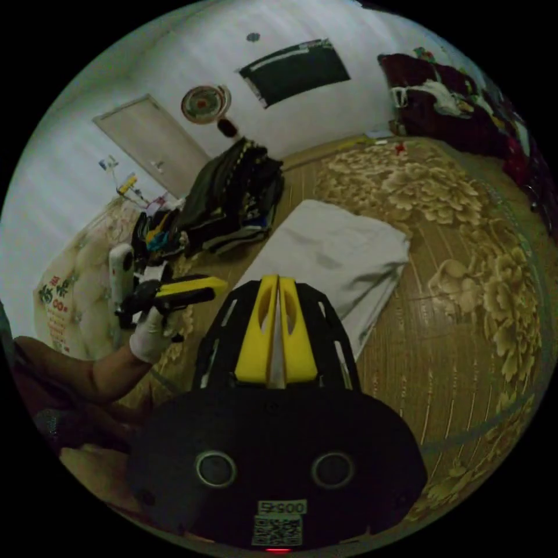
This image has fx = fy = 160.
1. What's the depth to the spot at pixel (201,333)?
~58.4 centimetres
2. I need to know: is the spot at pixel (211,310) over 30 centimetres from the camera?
yes
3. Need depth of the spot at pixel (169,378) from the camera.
~57.4 centimetres
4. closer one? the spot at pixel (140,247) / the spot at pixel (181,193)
the spot at pixel (140,247)
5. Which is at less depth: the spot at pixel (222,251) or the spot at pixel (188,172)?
the spot at pixel (222,251)
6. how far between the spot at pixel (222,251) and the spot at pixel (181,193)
~173.4 centimetres
